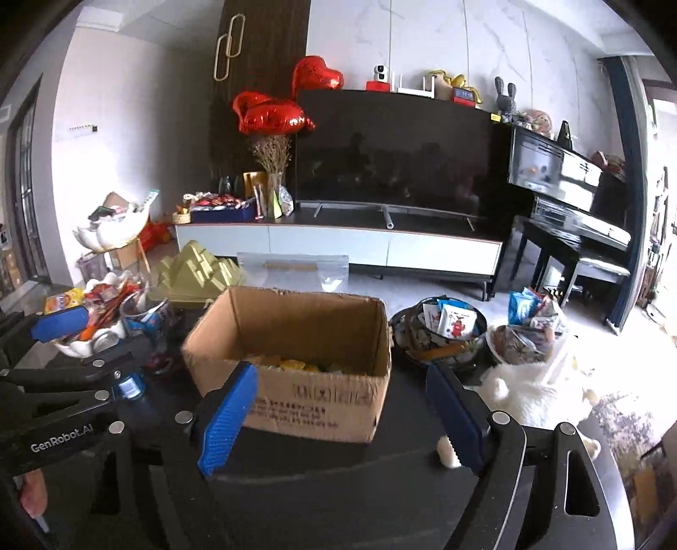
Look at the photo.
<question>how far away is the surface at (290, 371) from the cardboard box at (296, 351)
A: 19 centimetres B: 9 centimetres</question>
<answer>A</answer>
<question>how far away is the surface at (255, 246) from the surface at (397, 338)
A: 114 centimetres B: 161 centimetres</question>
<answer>A</answer>
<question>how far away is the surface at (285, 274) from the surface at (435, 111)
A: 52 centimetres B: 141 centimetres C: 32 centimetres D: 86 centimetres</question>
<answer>B</answer>
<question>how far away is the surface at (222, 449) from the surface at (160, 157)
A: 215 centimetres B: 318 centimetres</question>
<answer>B</answer>
